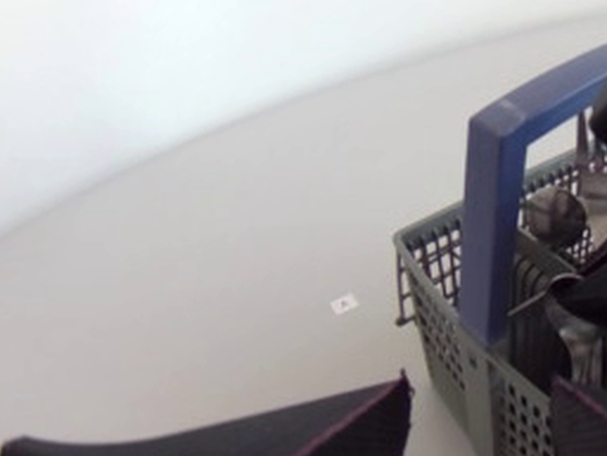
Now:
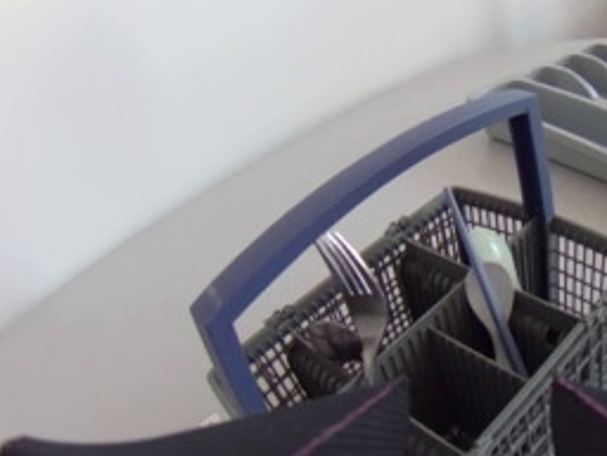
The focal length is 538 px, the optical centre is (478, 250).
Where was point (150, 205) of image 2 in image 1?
[290, 82]
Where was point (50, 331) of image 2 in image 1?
[158, 186]
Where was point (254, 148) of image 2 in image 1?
[409, 49]
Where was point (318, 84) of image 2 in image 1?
[485, 0]
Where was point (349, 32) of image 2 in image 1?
out of view
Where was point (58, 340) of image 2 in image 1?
[165, 197]
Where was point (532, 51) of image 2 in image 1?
out of view
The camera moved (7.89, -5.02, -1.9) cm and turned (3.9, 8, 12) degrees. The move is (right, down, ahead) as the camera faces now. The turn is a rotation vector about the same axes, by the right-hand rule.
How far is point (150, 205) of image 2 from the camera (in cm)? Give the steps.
Match in image 1: (290, 82)
Lens distortion: too large to triangulate
Depth ≈ 63.9 cm
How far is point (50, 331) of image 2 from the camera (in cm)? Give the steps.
Match in image 1: (158, 186)
Lens distortion: too large to triangulate
Depth ≈ 48.9 cm
